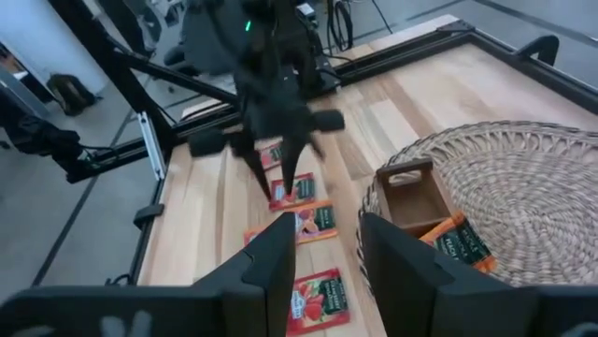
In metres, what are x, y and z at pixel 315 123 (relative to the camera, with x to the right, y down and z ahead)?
(0.018, -0.056, 0.358)

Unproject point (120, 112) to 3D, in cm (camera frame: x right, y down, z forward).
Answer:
(-192.8, -61.8, 322.3)

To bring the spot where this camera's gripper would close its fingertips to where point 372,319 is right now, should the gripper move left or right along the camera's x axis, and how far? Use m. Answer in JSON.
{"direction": "right", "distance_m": 0.068}

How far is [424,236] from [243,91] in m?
0.250

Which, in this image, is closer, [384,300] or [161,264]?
[384,300]

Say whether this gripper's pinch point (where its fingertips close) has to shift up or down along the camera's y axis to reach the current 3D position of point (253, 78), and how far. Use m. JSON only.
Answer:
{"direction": "up", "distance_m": 0.112}

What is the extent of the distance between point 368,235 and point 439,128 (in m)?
0.466

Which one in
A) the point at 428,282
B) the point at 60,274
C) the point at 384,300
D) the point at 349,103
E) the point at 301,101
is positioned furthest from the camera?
the point at 60,274

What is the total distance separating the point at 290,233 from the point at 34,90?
15.618 feet

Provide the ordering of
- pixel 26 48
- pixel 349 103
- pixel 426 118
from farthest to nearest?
pixel 26 48
pixel 349 103
pixel 426 118

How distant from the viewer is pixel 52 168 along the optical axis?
9.396 feet

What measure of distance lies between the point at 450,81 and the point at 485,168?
0.785 ft

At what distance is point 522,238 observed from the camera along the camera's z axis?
0.334 meters

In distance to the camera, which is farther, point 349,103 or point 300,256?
point 349,103

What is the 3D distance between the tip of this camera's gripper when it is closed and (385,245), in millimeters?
30

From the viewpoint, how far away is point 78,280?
67.91 inches

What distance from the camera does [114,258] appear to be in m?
1.757

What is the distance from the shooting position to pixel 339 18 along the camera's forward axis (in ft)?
4.714

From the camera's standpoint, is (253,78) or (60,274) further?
(60,274)

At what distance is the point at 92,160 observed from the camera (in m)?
0.750

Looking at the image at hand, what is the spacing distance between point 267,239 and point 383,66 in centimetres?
67.1

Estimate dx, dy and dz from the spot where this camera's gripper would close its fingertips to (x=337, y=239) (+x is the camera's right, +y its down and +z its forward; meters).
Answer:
(0.041, 0.075, 0.303)

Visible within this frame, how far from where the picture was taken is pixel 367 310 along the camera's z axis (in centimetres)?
33.6

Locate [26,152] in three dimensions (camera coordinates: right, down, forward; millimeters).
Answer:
(-599, -40, 657)

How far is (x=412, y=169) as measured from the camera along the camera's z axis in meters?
0.377

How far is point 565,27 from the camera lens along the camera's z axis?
202.0cm

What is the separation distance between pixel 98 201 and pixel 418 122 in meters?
2.423
